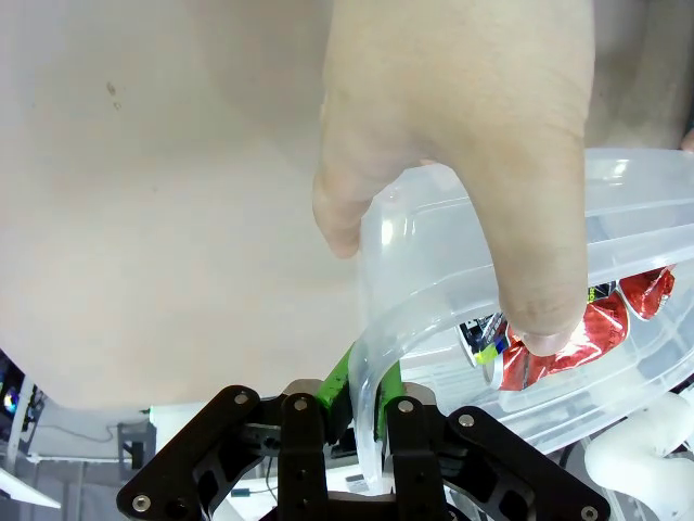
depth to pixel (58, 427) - 217.3 cm
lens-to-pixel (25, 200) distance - 25.8 cm
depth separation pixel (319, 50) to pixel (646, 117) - 6.8 cm
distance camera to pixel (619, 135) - 31.8 cm
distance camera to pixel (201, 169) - 28.3 cm
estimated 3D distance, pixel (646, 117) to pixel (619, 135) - 4.5 cm
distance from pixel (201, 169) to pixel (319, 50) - 12.6 cm
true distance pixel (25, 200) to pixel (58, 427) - 294.6 cm
